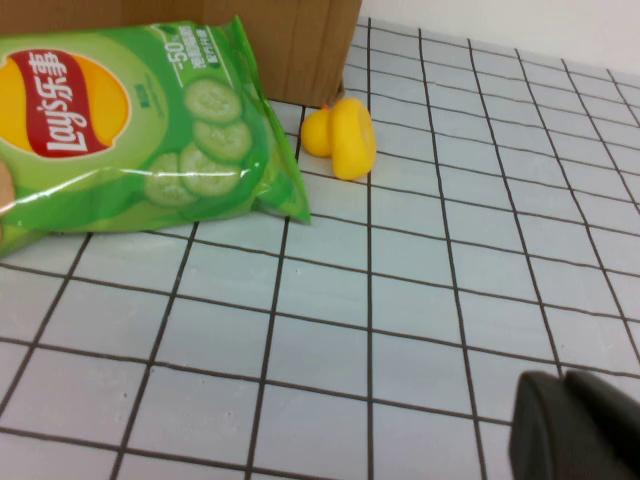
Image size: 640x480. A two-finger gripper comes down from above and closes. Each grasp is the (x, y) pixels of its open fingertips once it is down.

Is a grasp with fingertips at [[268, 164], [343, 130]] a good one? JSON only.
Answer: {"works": false, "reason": "blocked"}

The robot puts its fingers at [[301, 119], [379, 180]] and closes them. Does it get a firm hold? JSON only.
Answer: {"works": false, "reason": "blocked"}

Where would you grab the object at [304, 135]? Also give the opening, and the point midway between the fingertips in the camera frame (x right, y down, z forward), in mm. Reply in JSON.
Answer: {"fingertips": [[305, 168], [379, 137]], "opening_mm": 70, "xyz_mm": [17, -65, 389]}

